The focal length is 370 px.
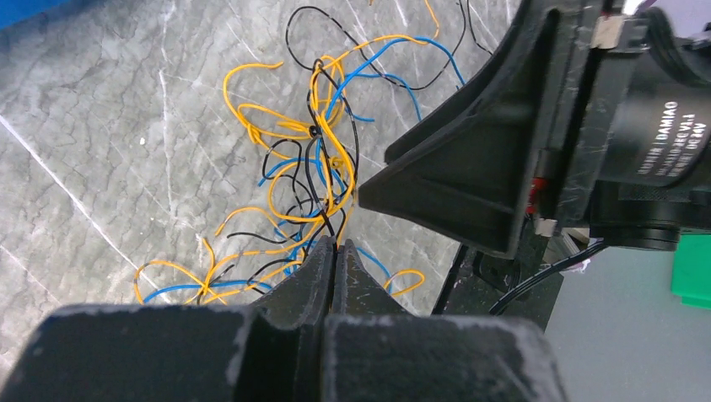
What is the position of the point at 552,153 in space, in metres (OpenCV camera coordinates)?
(0.077, -0.019, 0.143)

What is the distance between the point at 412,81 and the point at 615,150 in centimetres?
19.7

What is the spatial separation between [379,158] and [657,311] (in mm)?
419

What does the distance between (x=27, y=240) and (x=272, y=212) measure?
0.445ft

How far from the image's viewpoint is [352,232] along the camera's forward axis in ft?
0.919

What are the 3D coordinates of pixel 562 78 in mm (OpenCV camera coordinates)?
(68, -40, 118)

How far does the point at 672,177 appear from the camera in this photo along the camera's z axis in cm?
14.2

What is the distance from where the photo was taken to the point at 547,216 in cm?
15.4

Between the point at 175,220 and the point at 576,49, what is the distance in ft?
0.736

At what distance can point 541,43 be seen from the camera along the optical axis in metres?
0.121

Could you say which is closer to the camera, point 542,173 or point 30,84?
point 542,173

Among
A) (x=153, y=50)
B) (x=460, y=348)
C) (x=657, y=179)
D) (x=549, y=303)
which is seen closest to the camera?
(x=460, y=348)

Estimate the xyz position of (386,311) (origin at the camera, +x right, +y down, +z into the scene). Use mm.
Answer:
(7, 24, 77)

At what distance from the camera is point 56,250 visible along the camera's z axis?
0.663 ft

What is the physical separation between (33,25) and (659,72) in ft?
0.996

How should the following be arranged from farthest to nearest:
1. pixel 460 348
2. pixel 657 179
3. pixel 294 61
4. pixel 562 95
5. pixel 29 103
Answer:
pixel 294 61 → pixel 29 103 → pixel 657 179 → pixel 562 95 → pixel 460 348

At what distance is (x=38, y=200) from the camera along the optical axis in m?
0.200

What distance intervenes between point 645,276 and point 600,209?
0.877 feet

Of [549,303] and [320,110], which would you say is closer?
[320,110]

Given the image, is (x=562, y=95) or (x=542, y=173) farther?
(x=542, y=173)

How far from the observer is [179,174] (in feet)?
0.757

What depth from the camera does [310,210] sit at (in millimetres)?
267

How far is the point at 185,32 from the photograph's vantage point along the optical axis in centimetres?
23.6
